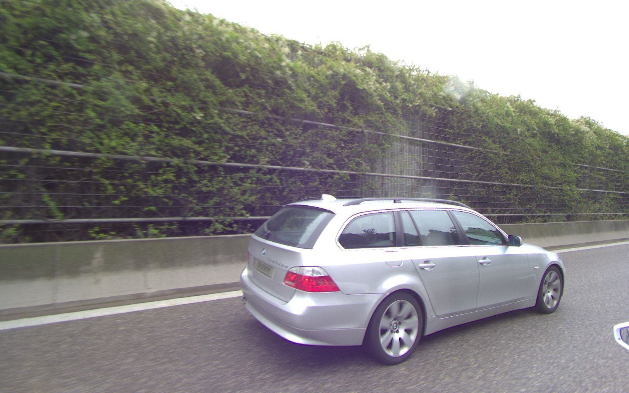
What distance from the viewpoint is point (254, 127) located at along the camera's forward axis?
628cm

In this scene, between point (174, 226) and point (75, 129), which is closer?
point (174, 226)

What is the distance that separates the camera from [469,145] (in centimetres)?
997

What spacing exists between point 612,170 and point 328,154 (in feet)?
53.4

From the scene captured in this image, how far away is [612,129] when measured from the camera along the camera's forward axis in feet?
50.6

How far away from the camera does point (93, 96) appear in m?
5.06

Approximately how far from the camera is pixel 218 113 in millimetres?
5887

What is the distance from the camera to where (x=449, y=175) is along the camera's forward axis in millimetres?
9818

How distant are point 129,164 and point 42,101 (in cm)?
138

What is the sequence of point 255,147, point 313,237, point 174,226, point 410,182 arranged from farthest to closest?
point 410,182 → point 255,147 → point 313,237 → point 174,226

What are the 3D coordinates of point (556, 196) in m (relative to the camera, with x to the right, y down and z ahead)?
(9.71, -0.10, 13.10)

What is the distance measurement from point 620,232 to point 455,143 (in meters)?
10.6

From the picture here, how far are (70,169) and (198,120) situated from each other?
213 centimetres

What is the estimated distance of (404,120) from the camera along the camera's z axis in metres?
9.03

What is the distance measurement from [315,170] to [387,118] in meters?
2.21

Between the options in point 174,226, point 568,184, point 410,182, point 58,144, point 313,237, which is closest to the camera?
point 174,226

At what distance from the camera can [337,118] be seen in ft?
25.1

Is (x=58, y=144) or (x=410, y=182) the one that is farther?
(x=410, y=182)

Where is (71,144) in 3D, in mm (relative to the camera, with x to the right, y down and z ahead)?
(-3848, -816, 5057)

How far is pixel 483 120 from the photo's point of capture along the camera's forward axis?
9.89m

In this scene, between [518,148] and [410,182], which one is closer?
[410,182]

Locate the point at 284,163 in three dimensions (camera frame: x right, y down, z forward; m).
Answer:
(-0.66, -0.70, 6.56)

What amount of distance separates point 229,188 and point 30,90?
3092 millimetres
